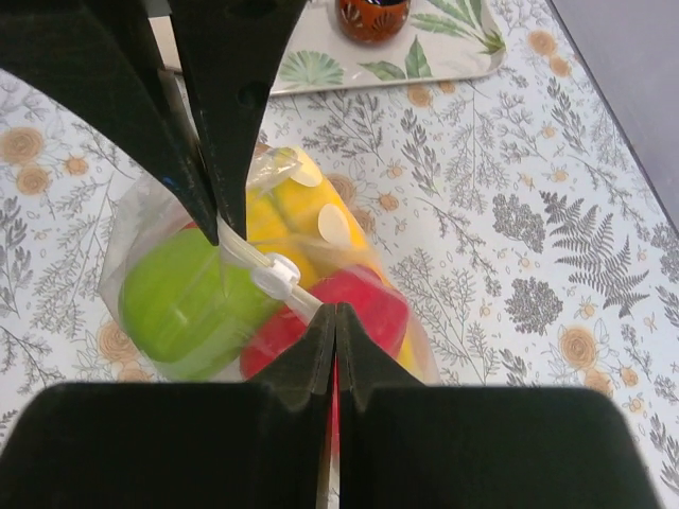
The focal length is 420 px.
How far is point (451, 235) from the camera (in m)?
0.428
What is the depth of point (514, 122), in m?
0.486
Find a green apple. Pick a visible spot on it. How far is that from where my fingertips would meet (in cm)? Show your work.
Where the fingertips would meet: at (335, 312), depth: about 14.9 cm
Green apple: at (192, 308), depth: about 19.0 cm
Forward = object depth - fingertip depth = 19.0 - 14.9 = 4.1 cm
Right of the fingertips: about -6.6 cm
Down from the fingertips: about 0.3 cm
Straight-line distance = sqrt(forward^2 + right^2 + down^2) = sqrt(4.1^2 + (-6.6)^2 + 0.3^2) = 7.8 cm
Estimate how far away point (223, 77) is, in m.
0.089
